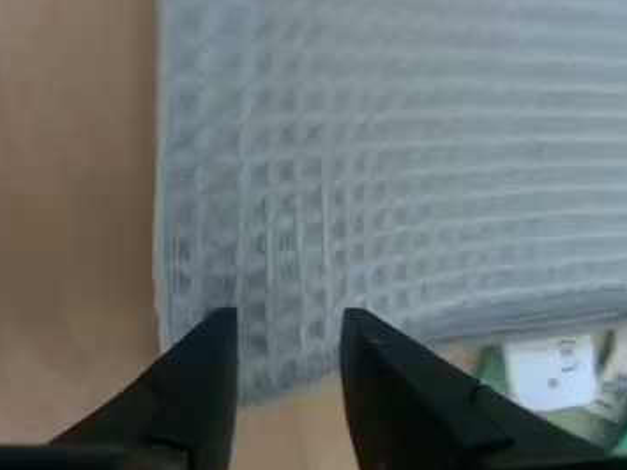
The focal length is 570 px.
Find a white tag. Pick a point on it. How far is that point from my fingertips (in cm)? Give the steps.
Where the fingertips would meet: pixel (295, 335), depth ≈ 11.0 cm
White tag: pixel (551, 382), depth ≈ 16.8 cm
Ahead = object depth − fingertip depth = 16.8 − 11.0 = 5.8 cm
Right of the fingertips ≈ 8.2 cm
Down from the fingertips ≈ 2.5 cm
Distance = √(ahead² + right² + down²) = √(5.8² + 8.2² + 2.5²) = 10.4 cm
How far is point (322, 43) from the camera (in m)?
0.12
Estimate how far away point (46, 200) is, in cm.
11.0
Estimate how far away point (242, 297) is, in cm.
12.7
